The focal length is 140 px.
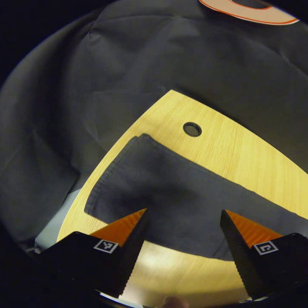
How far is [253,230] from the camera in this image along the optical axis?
7.5 centimetres

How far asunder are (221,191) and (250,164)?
0.475ft

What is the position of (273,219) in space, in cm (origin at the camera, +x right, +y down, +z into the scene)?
(32.6, 22.1, 23.7)

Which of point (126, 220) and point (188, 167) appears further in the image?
point (188, 167)

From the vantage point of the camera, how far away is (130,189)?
0.256 metres

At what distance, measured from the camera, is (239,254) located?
0.058m

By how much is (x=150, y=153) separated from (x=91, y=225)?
21.6 cm

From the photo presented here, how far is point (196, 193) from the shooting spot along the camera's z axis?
0.270m

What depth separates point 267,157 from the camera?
0.342 m

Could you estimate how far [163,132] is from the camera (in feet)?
1.104

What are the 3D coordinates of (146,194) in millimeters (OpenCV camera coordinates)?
(-18, 90, 258)

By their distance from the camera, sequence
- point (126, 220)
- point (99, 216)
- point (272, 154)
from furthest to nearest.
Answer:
point (272, 154), point (99, 216), point (126, 220)

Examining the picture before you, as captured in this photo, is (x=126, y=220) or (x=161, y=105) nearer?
(x=126, y=220)

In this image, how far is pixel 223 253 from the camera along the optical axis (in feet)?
0.651

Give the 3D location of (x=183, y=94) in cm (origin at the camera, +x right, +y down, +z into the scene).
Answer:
(8.9, -23.1, 42.1)

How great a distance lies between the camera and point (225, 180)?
11.39 inches

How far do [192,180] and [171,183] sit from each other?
0.159 ft

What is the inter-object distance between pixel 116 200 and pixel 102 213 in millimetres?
42

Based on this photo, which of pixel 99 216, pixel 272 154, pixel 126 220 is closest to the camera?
pixel 126 220

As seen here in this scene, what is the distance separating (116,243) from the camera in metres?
0.076

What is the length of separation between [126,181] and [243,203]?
0.921ft

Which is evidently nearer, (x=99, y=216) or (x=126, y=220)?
(x=126, y=220)

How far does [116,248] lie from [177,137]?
302 millimetres
